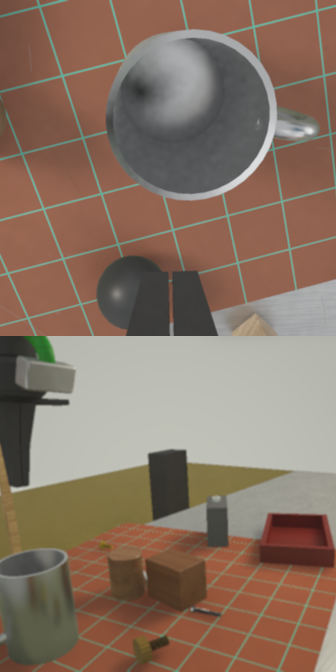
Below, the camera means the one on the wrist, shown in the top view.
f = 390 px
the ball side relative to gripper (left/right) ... Left
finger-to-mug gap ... 162 millimetres
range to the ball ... 244 millimetres
